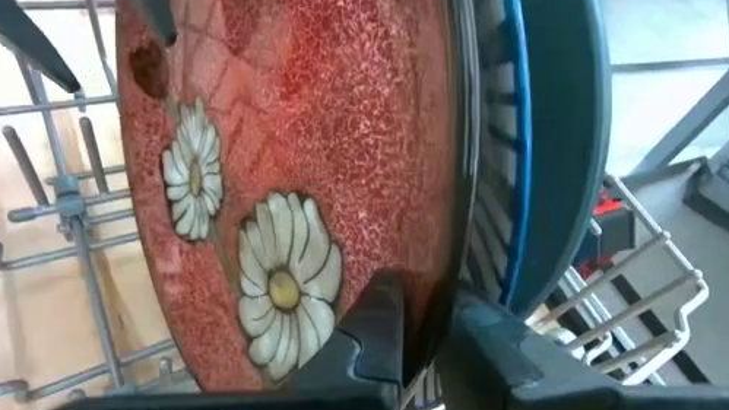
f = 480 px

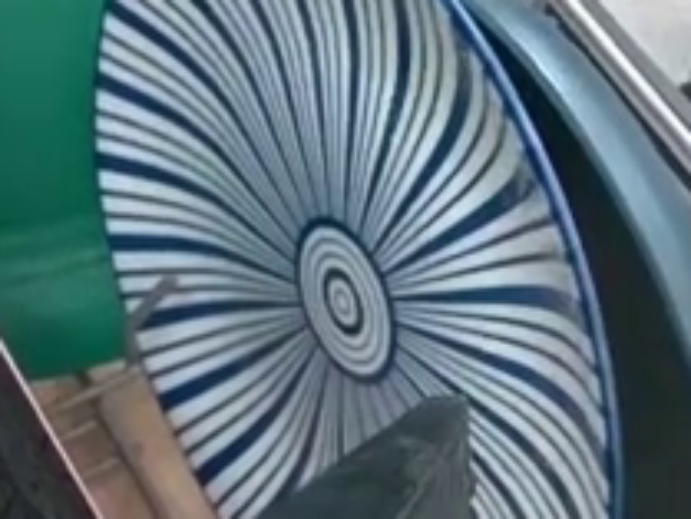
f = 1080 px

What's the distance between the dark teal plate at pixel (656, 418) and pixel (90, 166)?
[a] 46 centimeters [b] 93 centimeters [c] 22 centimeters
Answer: [c]
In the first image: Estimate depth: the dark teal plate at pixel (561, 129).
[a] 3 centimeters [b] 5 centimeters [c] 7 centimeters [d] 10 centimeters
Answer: [d]
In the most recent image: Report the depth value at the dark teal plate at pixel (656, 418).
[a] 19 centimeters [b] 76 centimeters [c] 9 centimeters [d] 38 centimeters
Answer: [a]
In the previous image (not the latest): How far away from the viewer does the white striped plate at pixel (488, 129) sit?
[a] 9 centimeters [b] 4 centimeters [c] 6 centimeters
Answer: [a]
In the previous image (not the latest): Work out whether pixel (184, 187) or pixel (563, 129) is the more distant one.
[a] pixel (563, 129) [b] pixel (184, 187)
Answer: [b]
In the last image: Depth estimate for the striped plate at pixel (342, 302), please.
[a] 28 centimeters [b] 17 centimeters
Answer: [a]
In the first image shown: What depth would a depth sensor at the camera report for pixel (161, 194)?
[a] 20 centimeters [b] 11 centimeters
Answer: [a]
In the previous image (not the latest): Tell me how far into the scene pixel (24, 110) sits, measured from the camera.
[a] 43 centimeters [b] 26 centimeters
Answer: [b]
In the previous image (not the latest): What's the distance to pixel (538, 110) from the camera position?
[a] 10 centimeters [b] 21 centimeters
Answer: [a]
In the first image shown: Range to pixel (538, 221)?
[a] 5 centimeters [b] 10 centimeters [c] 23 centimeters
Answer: [b]
